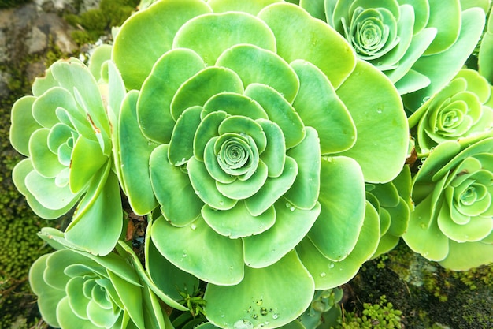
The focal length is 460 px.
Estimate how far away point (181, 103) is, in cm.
30.0
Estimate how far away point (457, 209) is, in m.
0.41
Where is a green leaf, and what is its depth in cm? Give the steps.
Location: (135, 158)
Opposite edges: (127, 94), (142, 214)
Span in the image = √((142 − 127)² + (214 − 94)²) = 121 px
True span ≈ 7.7 cm
Distance from the camera = focal length × true span ÷ span in the image = 460 × 7.7 ÷ 121 = 29.3 cm
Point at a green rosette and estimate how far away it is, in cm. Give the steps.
Location: (72, 151)
Opposite edges: (57, 61), (86, 249)
Span in the image = √((86 − 57)² + (249 − 61)²) = 190 px
True span ≈ 14.1 cm
Distance from the camera = focal length × true span ÷ span in the image = 460 × 14.1 ÷ 190 = 34.1 cm
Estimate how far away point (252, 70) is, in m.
0.31
